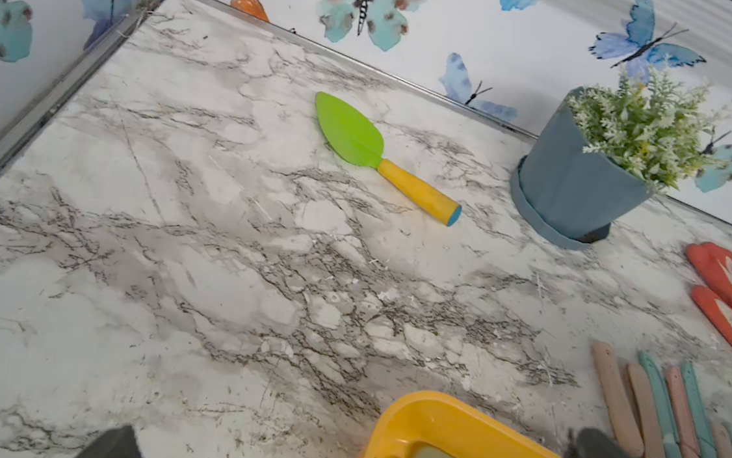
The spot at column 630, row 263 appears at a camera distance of 563 mm.
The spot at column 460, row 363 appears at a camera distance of 400 mm.
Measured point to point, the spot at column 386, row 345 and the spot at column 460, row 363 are 71 mm apart.
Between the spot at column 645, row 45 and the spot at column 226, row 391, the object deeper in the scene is the spot at column 645, row 45.
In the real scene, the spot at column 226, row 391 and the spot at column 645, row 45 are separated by 611 mm, point to point.
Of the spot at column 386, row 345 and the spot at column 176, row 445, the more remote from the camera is the spot at column 386, row 345.
